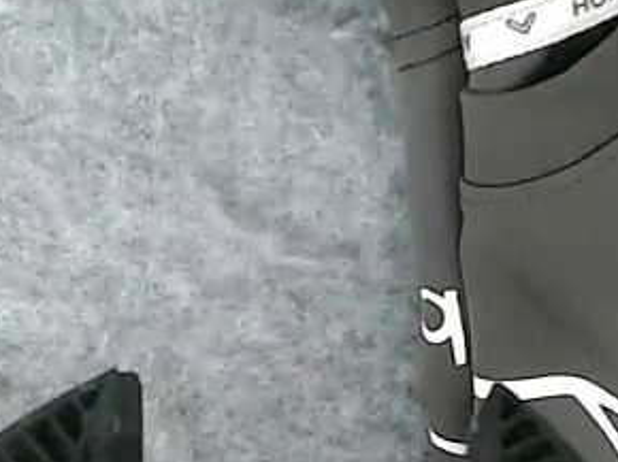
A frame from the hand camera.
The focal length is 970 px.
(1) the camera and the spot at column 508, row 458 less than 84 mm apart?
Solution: no
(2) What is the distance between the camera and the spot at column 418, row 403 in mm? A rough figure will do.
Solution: 236
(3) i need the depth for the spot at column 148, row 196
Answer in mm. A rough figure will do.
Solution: 213
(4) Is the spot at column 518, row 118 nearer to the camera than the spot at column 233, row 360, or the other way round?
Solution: spot at column 518, row 118
